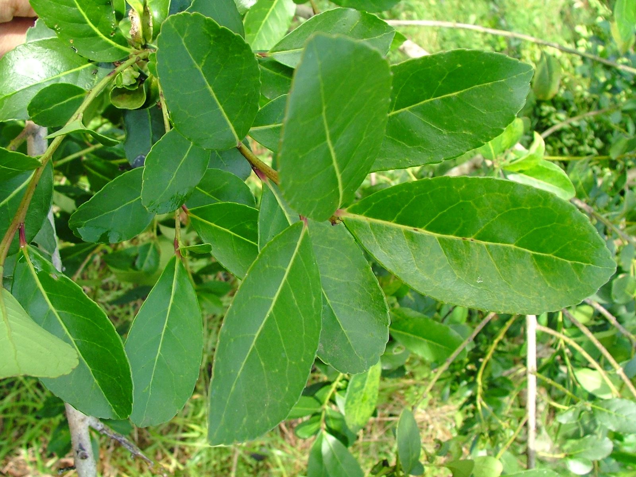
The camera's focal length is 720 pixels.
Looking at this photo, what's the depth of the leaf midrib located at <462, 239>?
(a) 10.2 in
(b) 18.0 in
(a) 10.2 in
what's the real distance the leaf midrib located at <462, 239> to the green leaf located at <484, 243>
0.3 in
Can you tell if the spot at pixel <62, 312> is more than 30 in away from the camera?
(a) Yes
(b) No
(b) No
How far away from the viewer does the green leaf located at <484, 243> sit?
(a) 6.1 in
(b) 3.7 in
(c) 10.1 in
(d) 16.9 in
(c) 10.1 in
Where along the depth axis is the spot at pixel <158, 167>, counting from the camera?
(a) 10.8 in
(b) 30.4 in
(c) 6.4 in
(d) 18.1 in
(a) 10.8 in
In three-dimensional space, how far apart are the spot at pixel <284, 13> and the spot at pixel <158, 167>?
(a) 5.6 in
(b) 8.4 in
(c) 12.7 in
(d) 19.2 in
(a) 5.6 in
